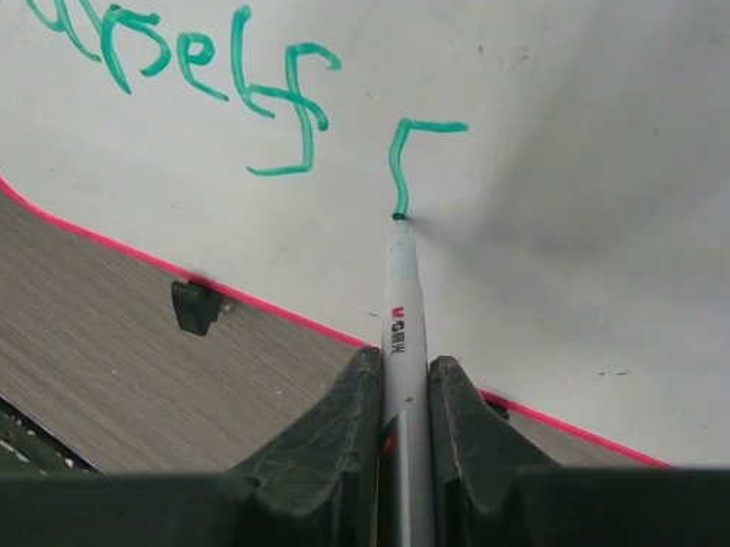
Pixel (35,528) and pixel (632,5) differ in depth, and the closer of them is pixel (35,528).
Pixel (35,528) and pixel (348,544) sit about 4.5cm from each other.
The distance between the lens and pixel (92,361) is 34.9cm.
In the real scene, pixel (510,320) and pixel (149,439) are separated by 23.2cm, point to point.
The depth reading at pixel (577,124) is 12.8cm.
